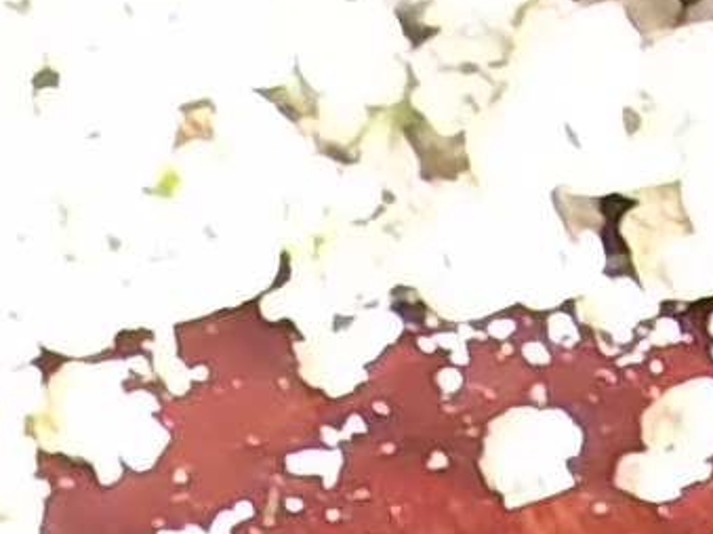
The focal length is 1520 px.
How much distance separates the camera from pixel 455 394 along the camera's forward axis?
68.7 centimetres

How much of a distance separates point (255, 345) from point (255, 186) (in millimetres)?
73

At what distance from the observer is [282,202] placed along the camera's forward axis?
70.1 centimetres

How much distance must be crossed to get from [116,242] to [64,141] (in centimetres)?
5.1

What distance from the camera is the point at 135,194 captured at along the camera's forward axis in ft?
2.31

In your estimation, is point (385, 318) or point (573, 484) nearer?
point (573, 484)

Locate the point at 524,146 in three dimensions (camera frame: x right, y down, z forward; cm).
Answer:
(7.4, -5.3, 66.4)

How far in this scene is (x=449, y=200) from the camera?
0.68 m

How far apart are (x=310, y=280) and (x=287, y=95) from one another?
0.09m

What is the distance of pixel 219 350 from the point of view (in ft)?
2.31

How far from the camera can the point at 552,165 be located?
0.67 m

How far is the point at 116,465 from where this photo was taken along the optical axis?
2.172 ft

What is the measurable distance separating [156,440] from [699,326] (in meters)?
0.25

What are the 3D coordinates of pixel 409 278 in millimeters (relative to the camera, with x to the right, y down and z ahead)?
(25, 5, 711)

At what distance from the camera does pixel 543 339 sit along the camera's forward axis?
2.315ft

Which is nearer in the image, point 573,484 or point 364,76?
point 573,484

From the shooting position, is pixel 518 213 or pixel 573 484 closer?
pixel 573 484

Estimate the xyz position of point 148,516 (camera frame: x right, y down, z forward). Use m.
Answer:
(-0.086, 0.104, 0.647)

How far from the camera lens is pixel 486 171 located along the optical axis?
67.1 cm

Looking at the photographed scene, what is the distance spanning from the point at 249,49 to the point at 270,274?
0.10 m

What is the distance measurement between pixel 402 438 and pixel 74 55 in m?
0.23
